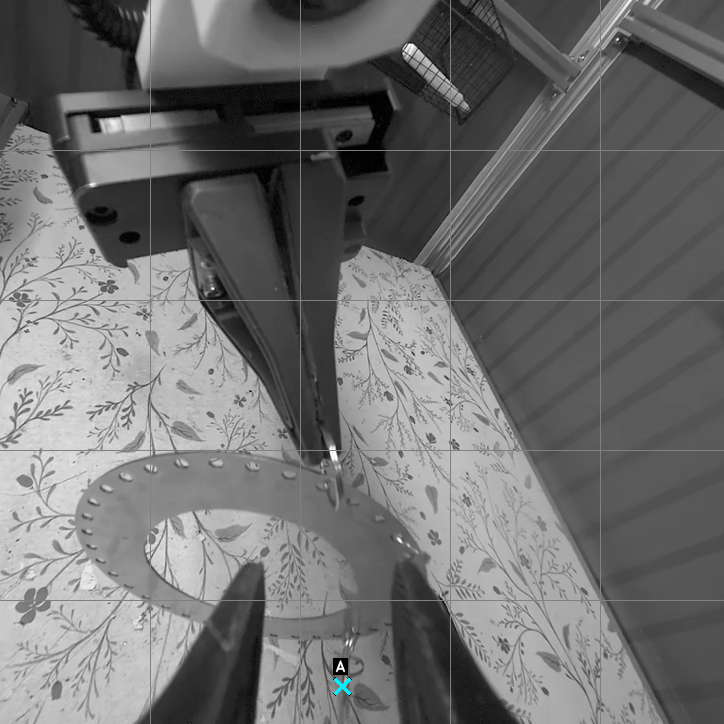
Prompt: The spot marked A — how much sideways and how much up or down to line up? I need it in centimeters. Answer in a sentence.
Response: To aim the arm at the spot marked A, jog it 1.1 centimetres right and 24.9 centimetres down.

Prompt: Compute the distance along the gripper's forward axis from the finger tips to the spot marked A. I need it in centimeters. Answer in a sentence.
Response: Depth-wise, along the approach, the spot marked A lies in front of the fingers by 10.0 centimetres.

